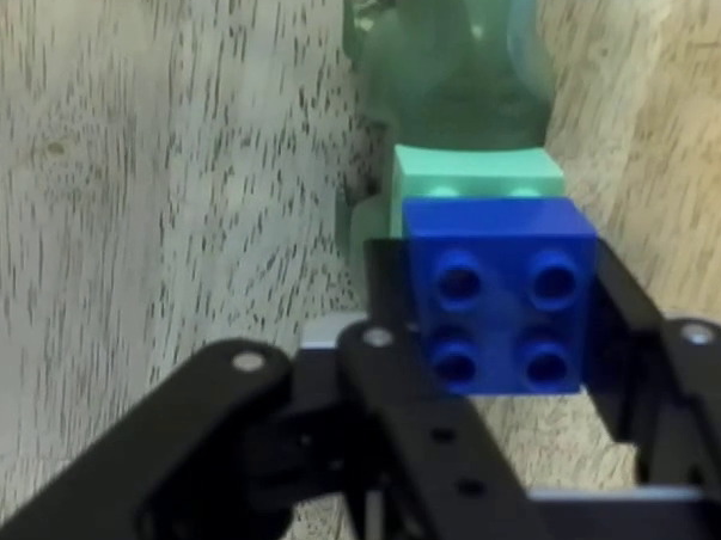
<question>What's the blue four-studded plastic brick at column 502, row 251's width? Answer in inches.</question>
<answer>1.2</answer>
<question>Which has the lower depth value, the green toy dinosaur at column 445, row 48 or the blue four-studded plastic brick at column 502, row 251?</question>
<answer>blue four-studded plastic brick</answer>
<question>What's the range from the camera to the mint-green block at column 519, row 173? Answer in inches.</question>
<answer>6.8</answer>
